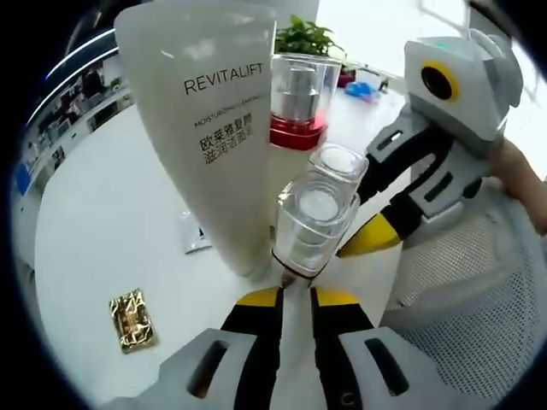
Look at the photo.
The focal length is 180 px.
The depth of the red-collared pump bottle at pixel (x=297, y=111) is 0.079 m.
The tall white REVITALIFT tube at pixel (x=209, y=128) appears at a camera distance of 0.044 m.
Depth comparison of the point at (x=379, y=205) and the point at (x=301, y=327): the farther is the point at (x=379, y=205).
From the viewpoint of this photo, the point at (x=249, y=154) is 0.065 m away.
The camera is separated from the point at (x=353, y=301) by 0.083 m.
